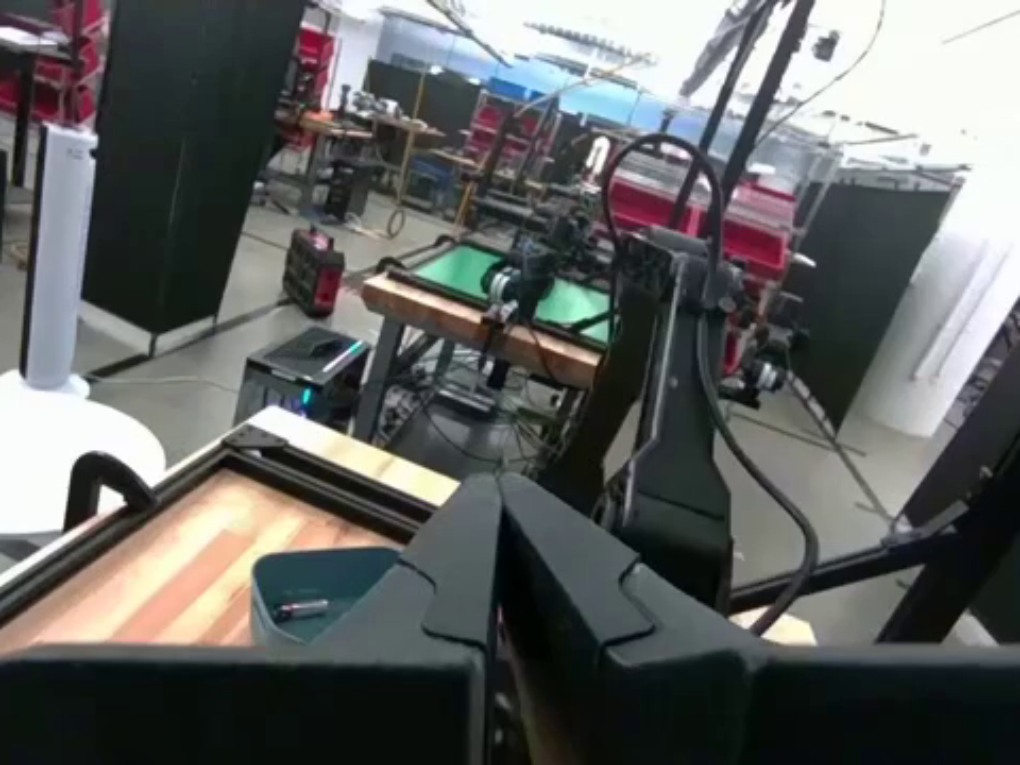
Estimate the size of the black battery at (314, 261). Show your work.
Real span ≈ 47.8 cm
Endpoints: (306, 312), (320, 233)
Span in pixels = sqrt((320 - 306)^2 + (312 - 233)^2) = 80 px
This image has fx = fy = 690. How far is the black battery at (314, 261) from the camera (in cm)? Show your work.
Distance = focal length * real span / span in pixels = 690 * 47.8 / 80 = 412.3 cm
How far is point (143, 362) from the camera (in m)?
3.012
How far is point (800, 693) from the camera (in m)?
0.035
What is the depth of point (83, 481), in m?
0.684
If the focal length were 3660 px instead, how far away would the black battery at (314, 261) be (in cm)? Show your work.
Distance = focal length * real span / span in pixels = 3660 * 47.8 / 80 = 2186.8 cm
